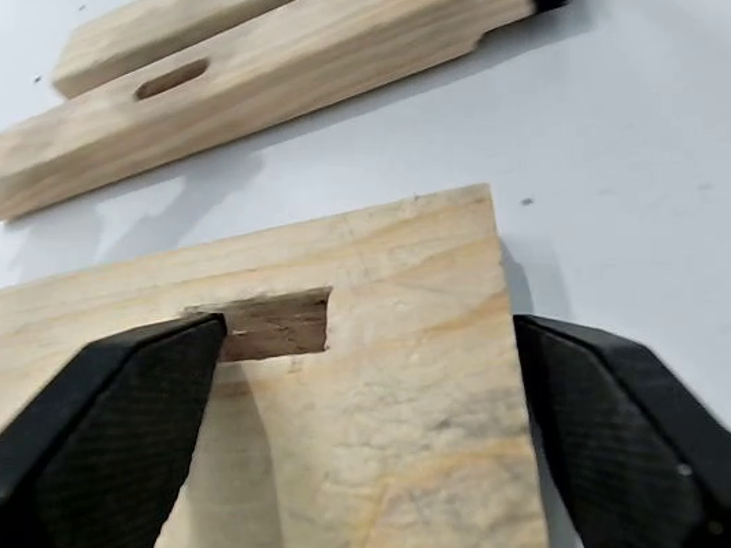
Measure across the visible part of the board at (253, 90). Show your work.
Real span ≈ 3.9 cm
Edges: (228, 30), (268, 125)
Span in the image = sqrt((268 - 228)^2 + (125 - 30)^2) = 103 px
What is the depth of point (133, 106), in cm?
15.7
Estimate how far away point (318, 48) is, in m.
0.134
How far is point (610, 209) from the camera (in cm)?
10.3
